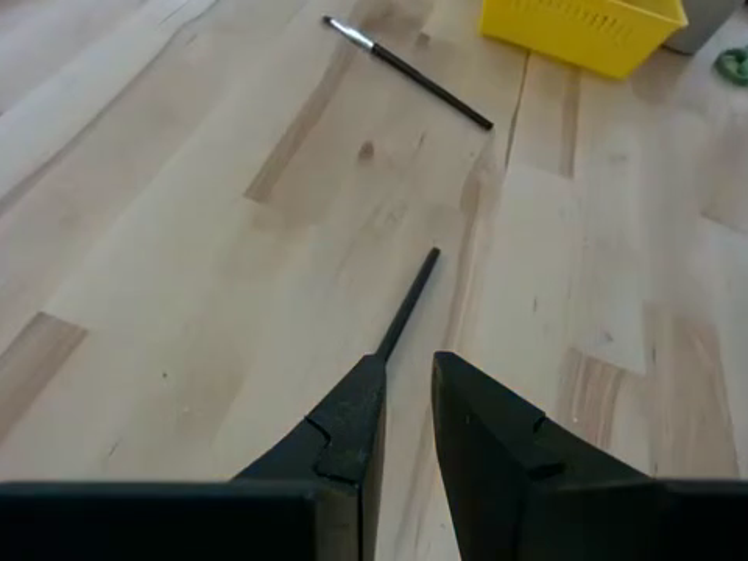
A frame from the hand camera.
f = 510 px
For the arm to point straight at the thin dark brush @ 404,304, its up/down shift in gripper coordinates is 33 mm down.
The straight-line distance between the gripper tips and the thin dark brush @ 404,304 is 126 mm.
